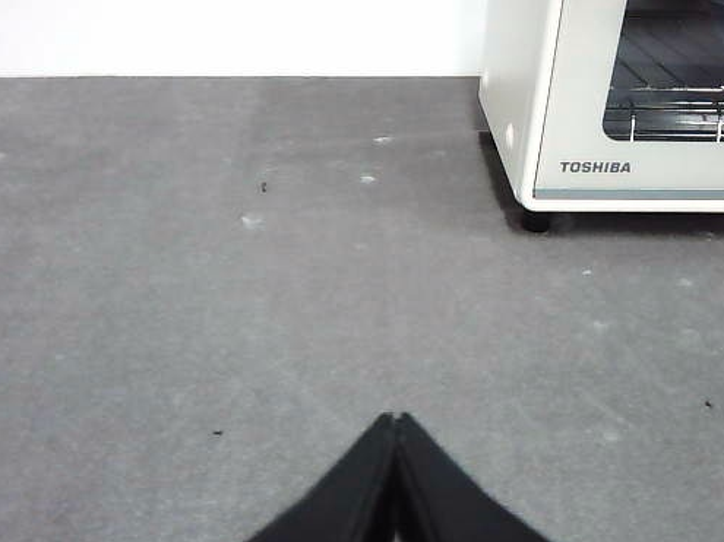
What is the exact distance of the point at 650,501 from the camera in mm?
245

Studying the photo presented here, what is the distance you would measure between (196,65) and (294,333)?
45.1 cm

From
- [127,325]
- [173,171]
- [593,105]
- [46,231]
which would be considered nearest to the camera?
[127,325]

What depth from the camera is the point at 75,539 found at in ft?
0.78

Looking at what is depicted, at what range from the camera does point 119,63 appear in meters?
0.69

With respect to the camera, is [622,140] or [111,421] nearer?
[111,421]

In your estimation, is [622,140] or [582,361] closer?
[582,361]

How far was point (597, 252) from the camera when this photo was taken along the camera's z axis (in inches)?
15.90

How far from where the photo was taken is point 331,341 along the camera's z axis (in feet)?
1.08

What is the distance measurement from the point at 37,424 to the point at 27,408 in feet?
0.04

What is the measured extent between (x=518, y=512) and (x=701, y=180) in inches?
9.81

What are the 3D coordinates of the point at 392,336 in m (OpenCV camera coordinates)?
(0.016, 0.033, 0.334)

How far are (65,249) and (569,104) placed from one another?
30.4 cm

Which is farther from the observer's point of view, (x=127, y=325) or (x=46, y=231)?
(x=46, y=231)

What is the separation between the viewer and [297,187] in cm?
48.2

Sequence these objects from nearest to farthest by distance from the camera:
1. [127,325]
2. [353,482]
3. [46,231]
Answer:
1. [353,482]
2. [127,325]
3. [46,231]

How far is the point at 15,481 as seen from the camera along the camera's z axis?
0.851ft

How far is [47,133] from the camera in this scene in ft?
1.85

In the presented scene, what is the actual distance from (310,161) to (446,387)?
0.887 feet

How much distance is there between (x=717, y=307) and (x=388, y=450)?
12.12 inches

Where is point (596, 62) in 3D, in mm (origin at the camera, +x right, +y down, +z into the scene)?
(124, -111, 354)

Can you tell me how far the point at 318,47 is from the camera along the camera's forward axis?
68.7 centimetres

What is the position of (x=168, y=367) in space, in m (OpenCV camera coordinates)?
(-0.090, 0.046, 0.315)
